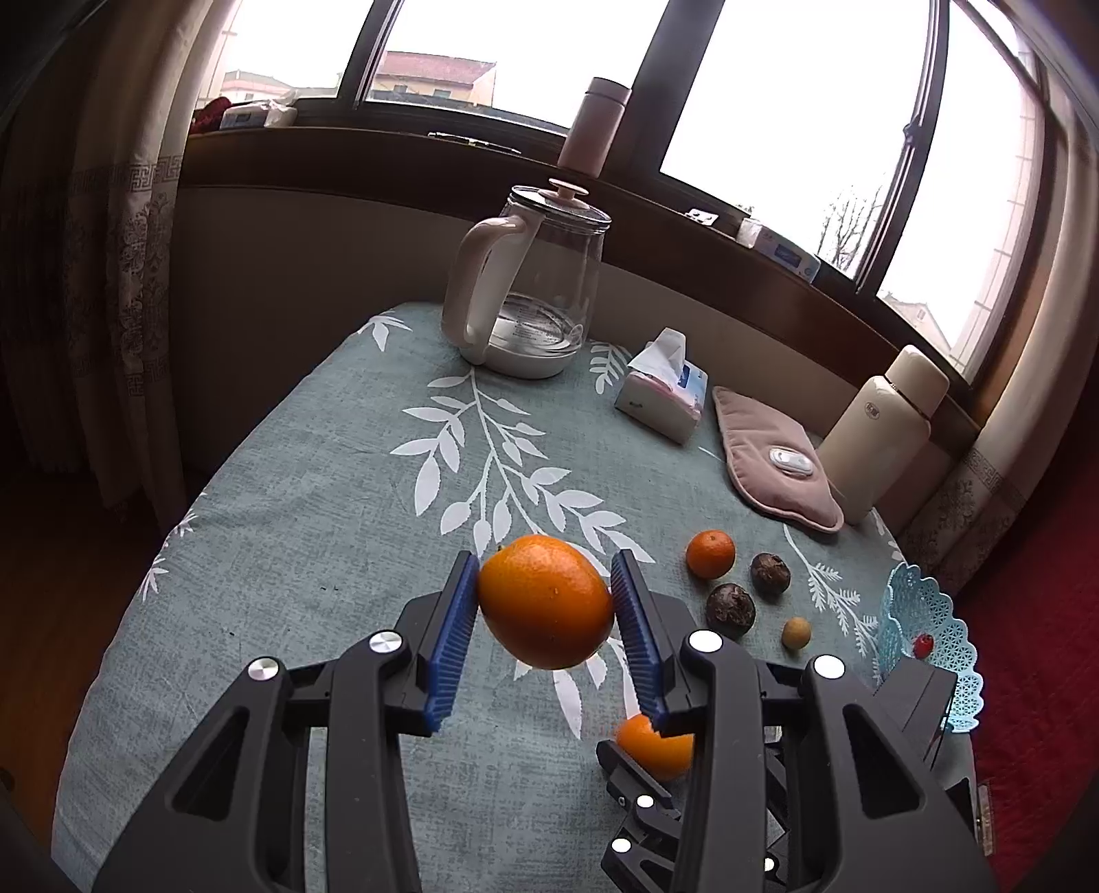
Is the claim 'the tissue pack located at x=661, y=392 is nearer the camera than the big orange located at x=543, y=600' true?
No.
If a gripper carried one of them right in front of its camera, which would leave more of the scene visible, the tissue pack or the big orange located at x=543, y=600?
The big orange.
Under the rule 'ignore the tissue pack unless it is the nearer of it and the big orange located at x=543, y=600 to the lens', is the tissue pack ignored?
Yes.
Centered and lined up on top of the big orange located at x=543, y=600, would the tissue pack extend past both ends of it?
Yes.
Going from the bottom of the image toward the top, which do you get to later: the big orange located at x=543, y=600 or the tissue pack?
The tissue pack.
